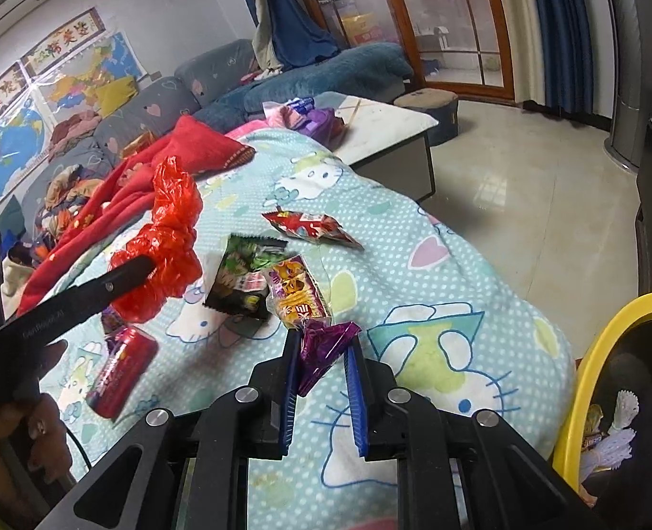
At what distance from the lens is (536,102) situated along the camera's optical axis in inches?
48.44

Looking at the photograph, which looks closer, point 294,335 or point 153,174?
point 294,335

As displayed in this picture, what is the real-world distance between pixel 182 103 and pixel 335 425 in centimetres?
282.1

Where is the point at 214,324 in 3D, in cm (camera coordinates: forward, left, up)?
(22.7, 9.2, -4.9)

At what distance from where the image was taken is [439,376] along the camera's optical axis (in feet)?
0.447

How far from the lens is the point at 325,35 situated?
6.098ft

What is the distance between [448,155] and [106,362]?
4.840 feet

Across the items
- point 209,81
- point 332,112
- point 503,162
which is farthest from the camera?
point 209,81

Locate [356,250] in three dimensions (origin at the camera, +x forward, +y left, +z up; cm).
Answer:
(22.6, -2.3, 1.1)

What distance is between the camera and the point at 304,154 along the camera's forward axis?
0.383 m

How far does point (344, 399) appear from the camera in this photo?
6.09 inches

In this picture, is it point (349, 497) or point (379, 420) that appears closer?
point (379, 420)

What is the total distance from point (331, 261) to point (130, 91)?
2.918 metres

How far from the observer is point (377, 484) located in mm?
109

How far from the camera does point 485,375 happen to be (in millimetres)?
128

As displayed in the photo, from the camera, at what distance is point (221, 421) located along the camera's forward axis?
0.065m

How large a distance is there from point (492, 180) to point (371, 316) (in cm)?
118.2
